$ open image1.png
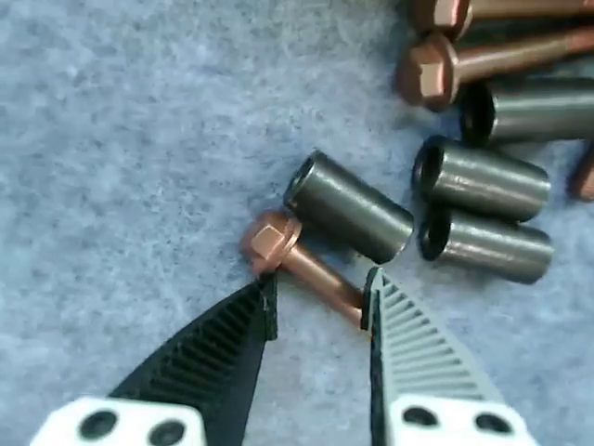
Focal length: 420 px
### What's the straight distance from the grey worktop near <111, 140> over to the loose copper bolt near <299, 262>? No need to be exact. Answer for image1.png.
About 2 inches

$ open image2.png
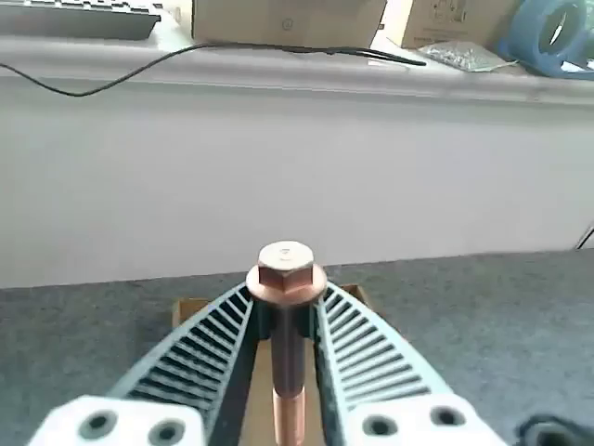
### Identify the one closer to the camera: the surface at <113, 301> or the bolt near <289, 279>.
The bolt near <289, 279>

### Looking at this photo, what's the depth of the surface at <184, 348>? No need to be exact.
About 4 inches

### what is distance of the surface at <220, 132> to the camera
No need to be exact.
About 16 inches

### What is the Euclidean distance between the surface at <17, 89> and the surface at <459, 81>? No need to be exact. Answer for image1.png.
About 4 inches

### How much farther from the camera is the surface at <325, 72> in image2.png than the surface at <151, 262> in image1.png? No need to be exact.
7 inches

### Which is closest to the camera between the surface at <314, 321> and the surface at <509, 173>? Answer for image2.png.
The surface at <314, 321>

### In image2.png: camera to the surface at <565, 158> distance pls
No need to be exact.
About 22 inches

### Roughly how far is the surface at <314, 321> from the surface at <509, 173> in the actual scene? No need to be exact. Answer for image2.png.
About 20 inches

